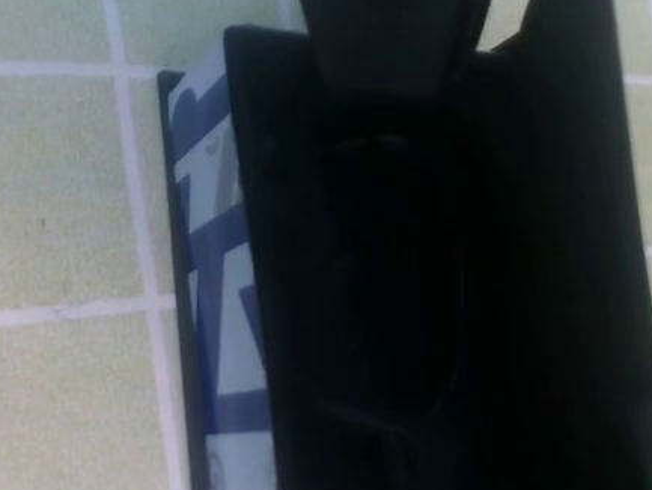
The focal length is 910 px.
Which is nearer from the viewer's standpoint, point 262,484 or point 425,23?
point 425,23

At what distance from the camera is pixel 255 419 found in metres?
0.161

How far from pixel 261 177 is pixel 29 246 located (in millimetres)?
48

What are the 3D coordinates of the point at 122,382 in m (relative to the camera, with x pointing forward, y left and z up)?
(0.180, 0.040, -0.027)

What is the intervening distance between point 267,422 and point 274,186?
0.143ft

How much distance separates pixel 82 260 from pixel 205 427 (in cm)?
4.1

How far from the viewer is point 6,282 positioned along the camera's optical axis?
0.174m

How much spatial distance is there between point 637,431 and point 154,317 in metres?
0.109

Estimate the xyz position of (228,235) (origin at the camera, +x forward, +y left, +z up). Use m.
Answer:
(0.170, 0.018, 0.002)

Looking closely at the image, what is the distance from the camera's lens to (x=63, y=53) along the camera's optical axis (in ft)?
0.622

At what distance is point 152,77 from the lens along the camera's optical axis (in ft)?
0.649

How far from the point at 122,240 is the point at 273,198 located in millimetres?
37

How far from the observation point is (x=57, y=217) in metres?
0.181

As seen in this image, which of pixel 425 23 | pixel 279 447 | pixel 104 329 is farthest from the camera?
pixel 104 329

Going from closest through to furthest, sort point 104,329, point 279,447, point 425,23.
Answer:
point 425,23
point 279,447
point 104,329

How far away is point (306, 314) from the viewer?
17.1 centimetres

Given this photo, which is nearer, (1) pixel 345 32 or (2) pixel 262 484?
(1) pixel 345 32

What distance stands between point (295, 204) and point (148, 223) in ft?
0.117

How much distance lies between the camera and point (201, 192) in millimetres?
181

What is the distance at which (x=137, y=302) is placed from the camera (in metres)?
0.185

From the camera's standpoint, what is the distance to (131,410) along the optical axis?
0.179 m

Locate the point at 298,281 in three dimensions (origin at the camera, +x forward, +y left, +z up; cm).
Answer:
(17.0, 0.5, -0.7)

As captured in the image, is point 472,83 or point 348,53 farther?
point 472,83
